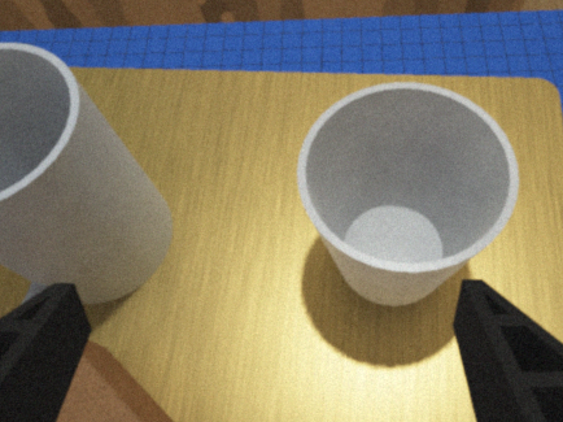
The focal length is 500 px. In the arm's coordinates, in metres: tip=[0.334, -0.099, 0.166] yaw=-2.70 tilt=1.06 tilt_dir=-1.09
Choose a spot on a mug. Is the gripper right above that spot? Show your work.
Mug: at (43, 216)
Spot straight below the gripper: (315, 385)
Error right in the picture ≈ -0.090 m
Error up in the picture ≈ 0.049 m
Picture right, in the arm's axes = (cos(yaw), sin(yaw)) = (cos(-2.70), sin(-2.70)) = (-0.904, -0.427)
Picture up, in the arm's axes = (-sin(yaw), cos(yaw)) = (0.427, -0.904)
Move = error right · picture right + error up · picture up = -0.090 · (-0.904, -0.427) + 0.049 · (0.427, -0.904) = (0.102, -0.006) m
Target = tip + move = (0.334, -0.099) + (0.102, -0.006) = (0.436, -0.105) m
Length of the move = √(0.102² + (-0.006)²) = 0.102 m
Lined up (within 0.02 m)? 0.102 ≥ 0.02, so no
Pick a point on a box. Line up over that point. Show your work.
Box: at (114, 420)
Spot straight below the gripper: (315, 385)
Error right in the picture ≈ -0.069 m
Error up in the picture ≈ -0.016 m
Picture right, in the arm's axes = (cos(yaw), sin(yaw)) = (cos(-2.70), sin(-2.70)) = (-0.904, -0.427)
Picture up, in the arm's axes = (-sin(yaw), cos(yaw)) = (0.427, -0.904)
Move = error right · picture right + error up · picture up = -0.069 · (-0.904, -0.427) + (-0.016) · (0.427, -0.904) = (0.056, 0.044) m
Target = tip + move = (0.334, -0.099) + (0.056, 0.044) = (0.390, -0.055) m
Length of the move = √(0.056² + 0.044²) = 0.071 m
Lined up to begin with (within 0.02 m)? 0.071 ≥ 0.02, so no
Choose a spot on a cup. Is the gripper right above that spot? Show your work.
Cup: at (406, 187)
Spot straight below the gripper: (315, 385)
Error right in the picture ≈ 0.048 m
Error up in the picture ≈ 0.090 m
Picture right, in the arm's axes = (cos(yaw), sin(yaw)) = (cos(-2.70), sin(-2.70)) = (-0.904, -0.427)
Picture up, in the arm's axes = (-sin(yaw), cos(yaw)) = (0.427, -0.904)
Move = error right · picture right + error up · picture up = 0.048 · (-0.904, -0.427) + 0.090 · (0.427, -0.904) = (-0.005, -0.102) m
Target = tip + move = (0.334, -0.099) + (-0.005, -0.102) = (0.329, -0.201) m
Length of the move = √((-0.005)² + (-0.102)²) = 0.102 m
Lined up (within 0.02 m)? 0.102 ≥ 0.02, so no
